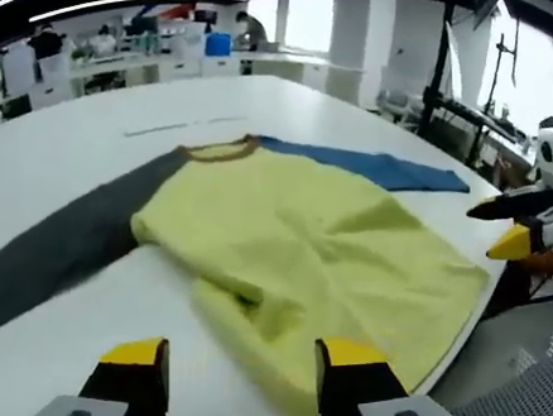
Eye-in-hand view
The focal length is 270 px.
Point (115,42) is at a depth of 167 inches.
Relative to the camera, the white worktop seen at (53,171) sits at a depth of 13 inches.
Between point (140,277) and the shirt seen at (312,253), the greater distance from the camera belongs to the shirt seen at (312,253).
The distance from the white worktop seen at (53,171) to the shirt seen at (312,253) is 17 inches.
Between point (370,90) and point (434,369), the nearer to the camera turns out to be point (434,369).
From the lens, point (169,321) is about 7 inches away.
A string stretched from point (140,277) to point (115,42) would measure 251 inches.
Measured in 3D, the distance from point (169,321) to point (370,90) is 163 inches.
